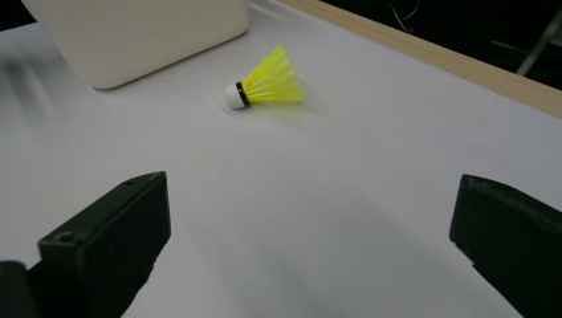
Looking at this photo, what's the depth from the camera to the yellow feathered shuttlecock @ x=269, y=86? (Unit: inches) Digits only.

11.7

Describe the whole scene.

A yellow shuttlecock with a white tip and a black band lies on a white surface, near the rounded corner of a pale object. Two dark gripper fingers reach in from the left and right sides. A light wood-coloured edge runs along the upper right, with a dark area beyond it.

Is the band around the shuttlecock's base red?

No, it's black.

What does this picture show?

It shows a yellow shuttlecock lying on a white surface, with two dark gripper fingers in the foreground.

